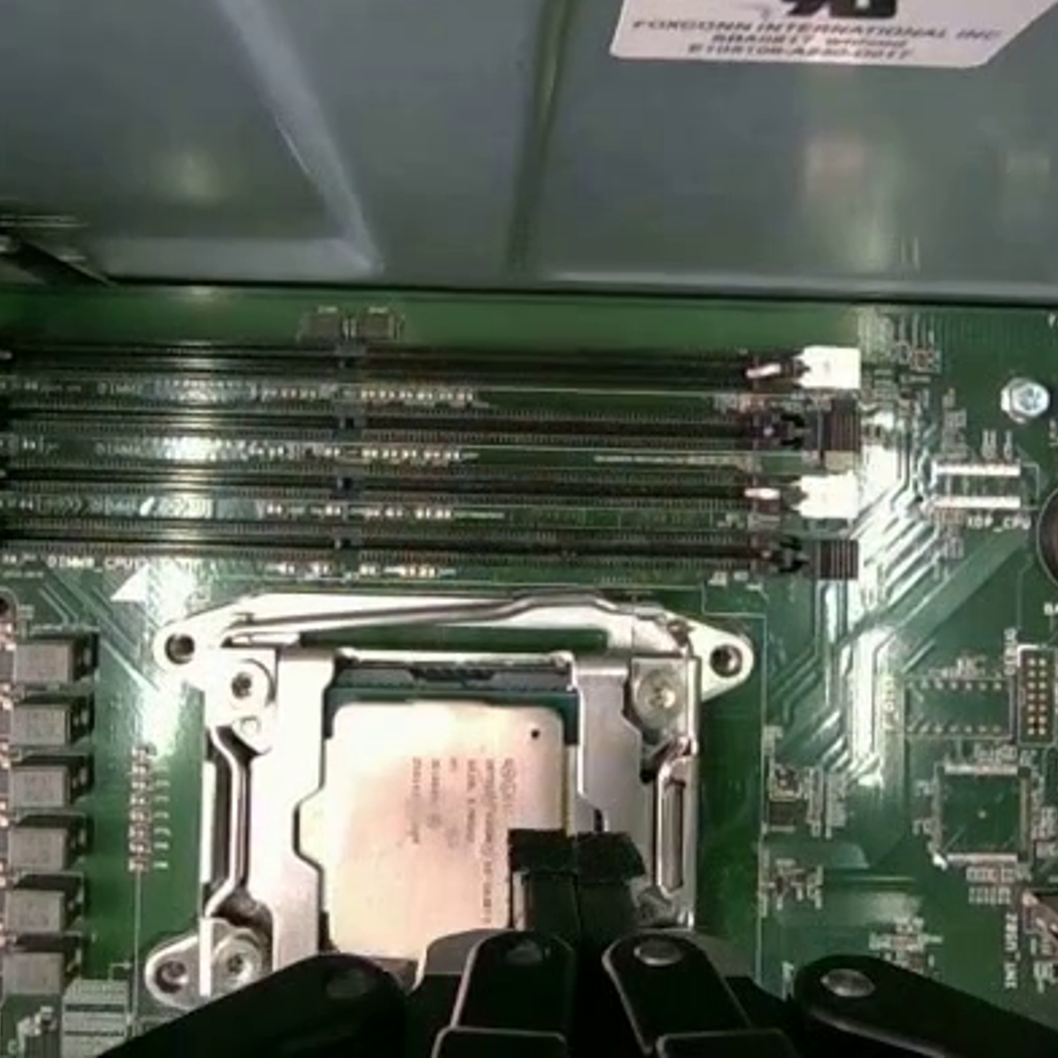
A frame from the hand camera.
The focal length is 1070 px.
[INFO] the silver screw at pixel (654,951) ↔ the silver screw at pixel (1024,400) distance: 0.12 metres
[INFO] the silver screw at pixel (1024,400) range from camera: 0.19 metres
